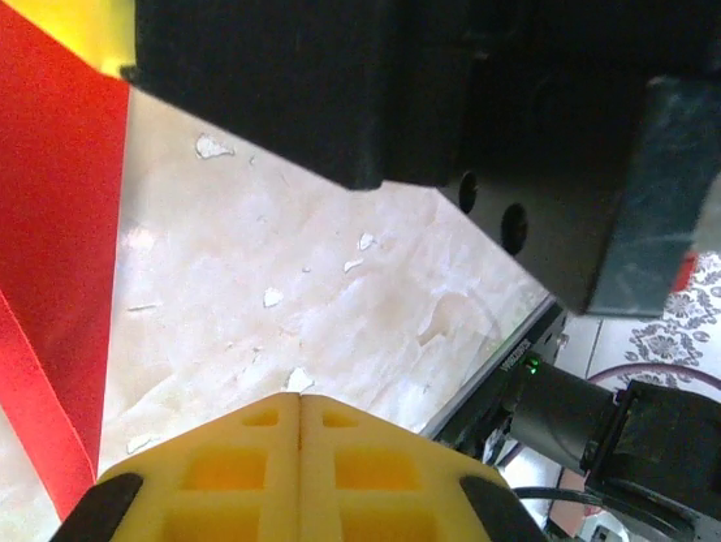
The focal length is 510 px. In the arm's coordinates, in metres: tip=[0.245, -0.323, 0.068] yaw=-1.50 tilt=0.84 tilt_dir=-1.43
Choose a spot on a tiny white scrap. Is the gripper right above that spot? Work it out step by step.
Tiny white scrap: at (207, 147)
Where the gripper would land: (143, 317)
Error right in the picture ≈ 0.023 m
Error up in the picture ≈ 0.038 m
Picture right, in the arm's axes = (cos(yaw), sin(yaw)) = (cos(-1.50), sin(-1.50)) = (0.071, -0.997)
Picture up, in the arm's axes = (-sin(yaw), cos(yaw)) = (0.997, 0.071)
Move = error right × picture right + error up × picture up = 0.023 × (0.071, -0.997) + 0.038 × (0.997, 0.071) = (0.040, -0.020) m
Target = tip + move = (0.245, -0.323) + (0.040, -0.020) = (0.285, -0.343) m
Length of the move = √(0.040² + (-0.020)²) = 0.045 m
Lined up (within 0.02 m)? 0.045 ≥ 0.02, so no
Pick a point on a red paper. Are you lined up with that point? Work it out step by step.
Red paper: at (5, 145)
Where the gripper would land: (143, 317)
Error right in the picture ≈ -0.023 m
Error up in the picture ≈ 0.048 m
Picture right, in the arm's axes = (cos(yaw), sin(yaw)) = (cos(-1.50), sin(-1.50)) = (0.071, -0.997)
Picture up, in the arm's axes = (-sin(yaw), cos(yaw)) = (0.997, 0.071)
Move = error right × picture right + error up × picture up = -0.023 × (0.071, -0.997) + 0.048 × (0.997, 0.071) = (0.046, 0.026) m
Target = tip + move = (0.245, -0.323) + (0.046, 0.026) = (0.291, -0.297) m
Length of the move = √(0.046² + 0.026²) = 0.053 m
Lined up (within 0.02 m)? 0.053 ≥ 0.02, so no
